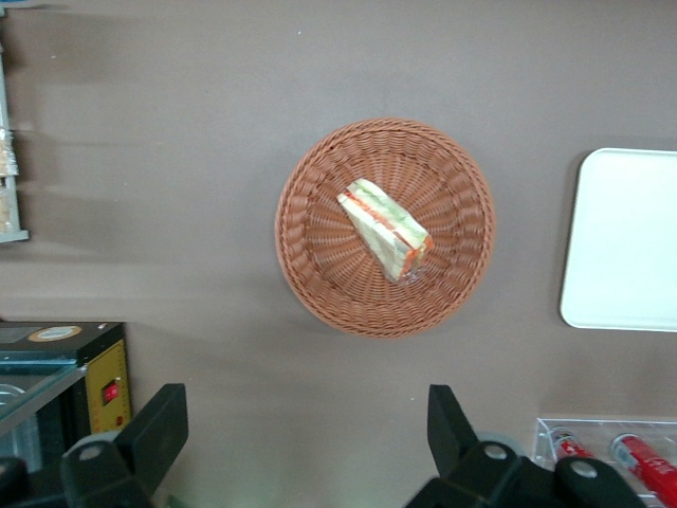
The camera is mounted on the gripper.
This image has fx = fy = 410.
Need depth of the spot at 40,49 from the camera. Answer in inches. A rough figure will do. It's about 22 inches away.
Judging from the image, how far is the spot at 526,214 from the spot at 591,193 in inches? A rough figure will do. It comes to 4 inches.
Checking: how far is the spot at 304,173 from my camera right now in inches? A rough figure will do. It's 21 inches away.
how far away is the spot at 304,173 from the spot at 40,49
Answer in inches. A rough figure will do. Straight line: 16 inches.
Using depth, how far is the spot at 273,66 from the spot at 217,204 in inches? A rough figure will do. Around 8 inches, point to point.
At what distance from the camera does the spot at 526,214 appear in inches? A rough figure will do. It's 24 inches away.
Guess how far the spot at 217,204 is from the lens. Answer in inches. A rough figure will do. Roughly 23 inches.
